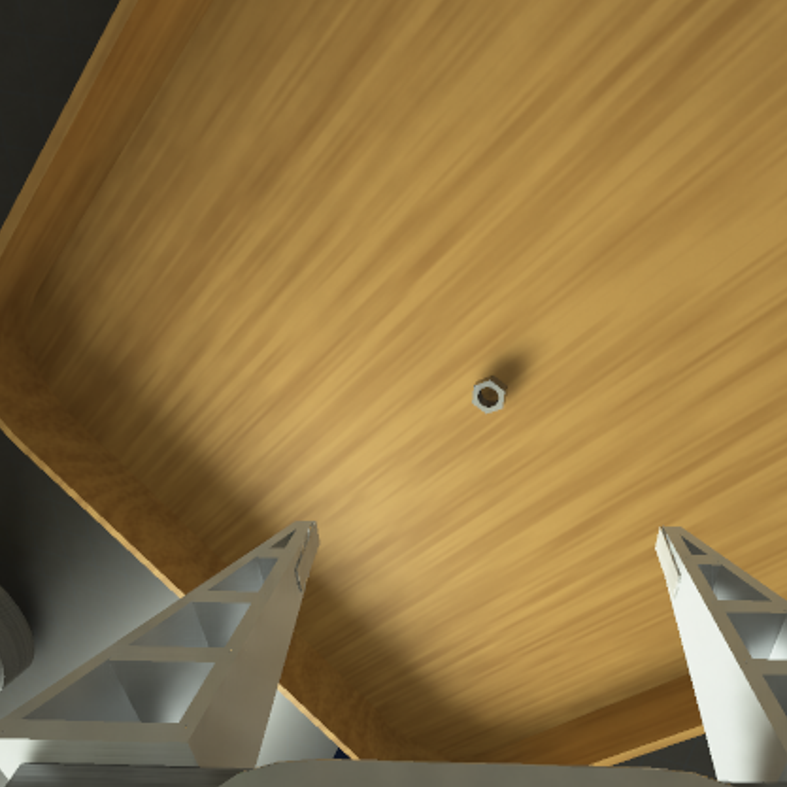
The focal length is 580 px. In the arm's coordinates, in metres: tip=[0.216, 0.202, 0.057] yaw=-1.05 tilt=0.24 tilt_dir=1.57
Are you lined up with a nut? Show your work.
Nut: at (482, 401)
Going straight down, the gripper lands at: (524, 434)
Gap right in the image ≈ -0.013 m
Gap up in the image ≈ 0.011 m
Image right, in the arm's axes = (cos(yaw), sin(yaw)) = (cos(-1.05), sin(-1.05)) = (0.498, -0.867)
Image up, in the arm's axes = (-sin(yaw), cos(yaw)) = (0.867, 0.498)
Move = gap right × image right + gap up × image up = -0.013 × (0.498, -0.867) + 0.011 × (0.867, 0.498) = (0.003, 0.017) m
Goal = tip + move = (0.216, 0.202) + (0.003, 0.017) = (0.219, 0.219) m
Distance to move = √(0.003² + 0.017²) = 0.017 m
Lined up (within 0.02 m)? 0.017 < 0.02, so yes
